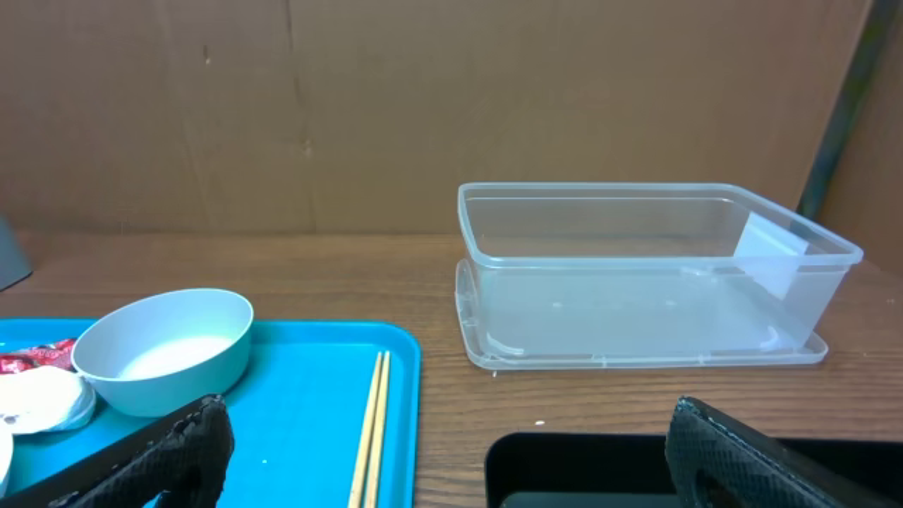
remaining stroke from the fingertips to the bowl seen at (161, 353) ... 0.24 metres.
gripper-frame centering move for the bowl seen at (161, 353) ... 0.25 metres to the left; 0.17 metres down.
